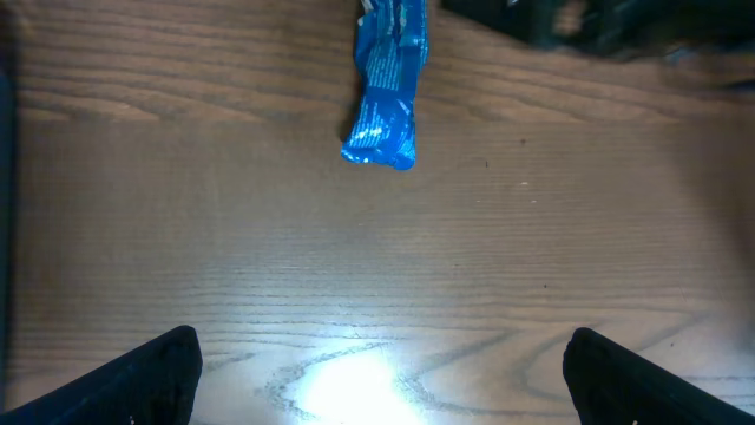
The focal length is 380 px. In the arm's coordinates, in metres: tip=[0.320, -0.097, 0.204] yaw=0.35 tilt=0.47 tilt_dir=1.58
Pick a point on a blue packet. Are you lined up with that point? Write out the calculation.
Blue packet: pixel (392, 48)
Where the gripper would land: (333, 250)
Error right in the image ≈ 0.039 m
Error up in the image ≈ 0.151 m
Image right, in the arm's axes = (cos(yaw), sin(yaw)) = (cos(0.35), sin(0.35)) = (0.939, 0.343)
Image up, in the arm's axes = (-sin(yaw), cos(yaw)) = (-0.343, 0.939)
Move = error right * image right + error up * image up = 0.039 * (0.939, 0.343) + 0.151 * (-0.343, 0.939) = (-0.015, 0.155) m
Goal = tip + move = (0.320, -0.097) + (-0.015, 0.155) = (0.305, 0.058) m
Length of the move = sqrt((-0.015)^2 + 0.155^2) = 0.156 m
Lined up (within 0.02 m)? 0.156 >= 0.02, so no
